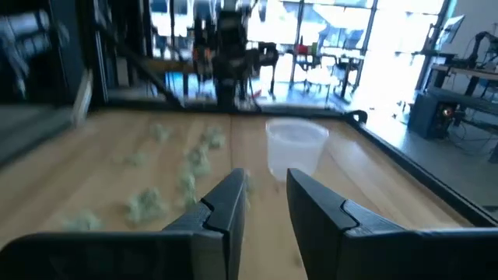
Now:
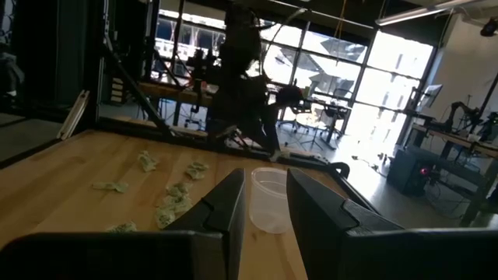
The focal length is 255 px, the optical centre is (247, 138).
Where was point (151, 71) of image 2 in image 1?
[152, 48]
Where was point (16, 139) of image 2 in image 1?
[33, 127]
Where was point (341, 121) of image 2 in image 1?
[355, 72]
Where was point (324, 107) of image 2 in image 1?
[335, 61]
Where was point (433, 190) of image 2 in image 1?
[457, 131]
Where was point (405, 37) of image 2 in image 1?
out of view
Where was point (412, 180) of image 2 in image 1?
[434, 124]
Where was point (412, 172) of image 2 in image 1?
[434, 115]
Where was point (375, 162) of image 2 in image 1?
[394, 111]
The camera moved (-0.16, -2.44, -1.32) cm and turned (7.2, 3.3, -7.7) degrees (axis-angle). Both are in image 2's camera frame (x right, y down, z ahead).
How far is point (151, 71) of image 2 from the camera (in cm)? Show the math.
In image 1: (152, 48)
Lens distortion: small
Without the rotation = (152, 48) rotated by (-7.2, -3.3, 7.7) degrees = (150, 69)
Shift in y = 69 - 71 = -2 px, too small to triangulate
Depth ~ 245.4 cm
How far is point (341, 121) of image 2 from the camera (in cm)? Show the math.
In image 1: (355, 72)
Lens distortion: small
Without the rotation = (355, 72) rotated by (-7.2, -3.3, 7.7) degrees = (341, 120)
Shift in y = 120 - 121 = -1 px, too small to triangulate
Depth ~ 460.2 cm
